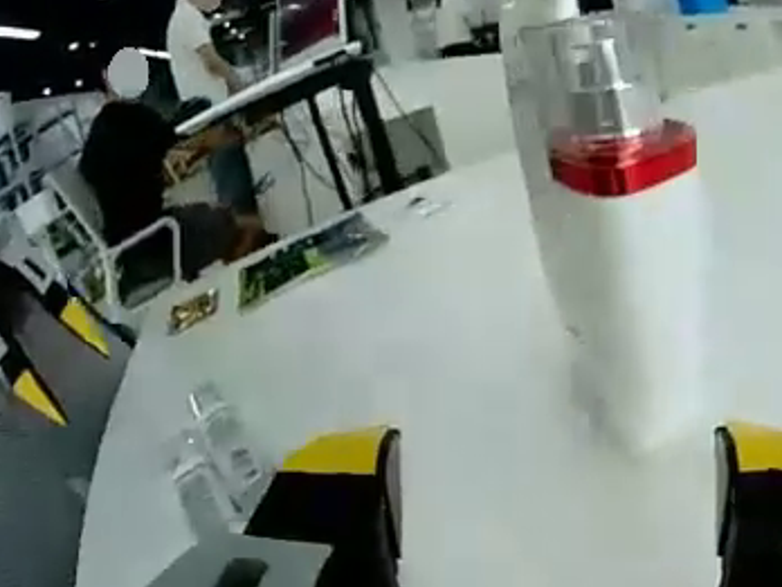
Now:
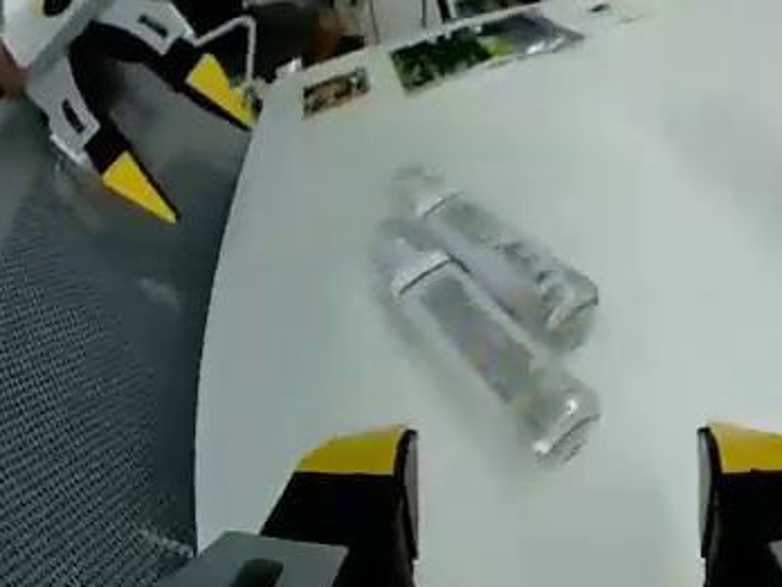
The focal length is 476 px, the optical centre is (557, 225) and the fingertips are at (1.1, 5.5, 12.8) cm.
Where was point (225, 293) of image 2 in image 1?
[103, 486]
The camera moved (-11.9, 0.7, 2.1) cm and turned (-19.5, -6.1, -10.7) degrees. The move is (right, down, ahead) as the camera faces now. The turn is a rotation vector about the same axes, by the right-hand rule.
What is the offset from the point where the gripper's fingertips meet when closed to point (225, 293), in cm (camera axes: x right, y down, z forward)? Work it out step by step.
Match in image 1: (103, 486)
Lens distortion: too large to triangulate
Depth by eye: about 21.3 cm
Right of the camera: about -18.2 cm
Down from the camera: about 3.7 cm
From the fingertips = (right, down, depth) - fingertips = (-18.2, 3.7, 21.3) - (1.1, 5.5, 12.8) = (-19.3, -1.8, 8.5) cm
Between the fingers? no
